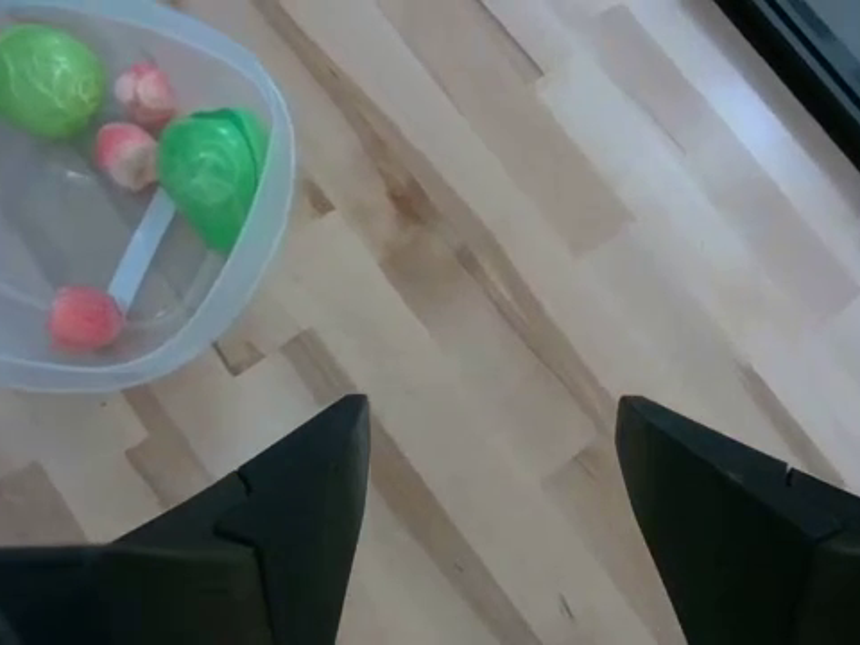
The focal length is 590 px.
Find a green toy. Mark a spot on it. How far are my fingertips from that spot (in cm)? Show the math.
Where the fingertips would meet: at (511, 424), depth ~ 10.9 cm
Green toy: at (36, 72), depth ~ 25.0 cm
Ahead = object depth - fingertip depth = 25.0 - 10.9 = 14.1 cm
Right of the fingertips ~ -19.1 cm
Down from the fingertips ~ -12.7 cm
Total distance = sqrt(ahead**2 + right**2 + down**2) = sqrt(14.1**2 + (-19.1)**2 + (-12.7)**2) = 26.9 cm
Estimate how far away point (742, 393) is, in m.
0.313
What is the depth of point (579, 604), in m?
0.279
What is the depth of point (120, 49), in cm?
30.7
